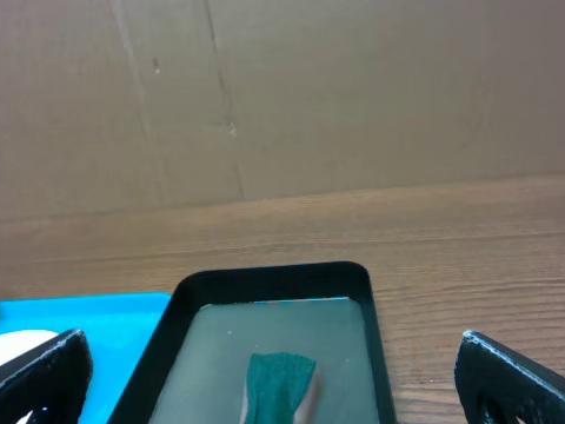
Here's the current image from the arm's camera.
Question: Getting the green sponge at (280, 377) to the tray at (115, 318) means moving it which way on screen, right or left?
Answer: left

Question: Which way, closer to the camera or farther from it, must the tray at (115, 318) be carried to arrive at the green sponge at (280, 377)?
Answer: closer

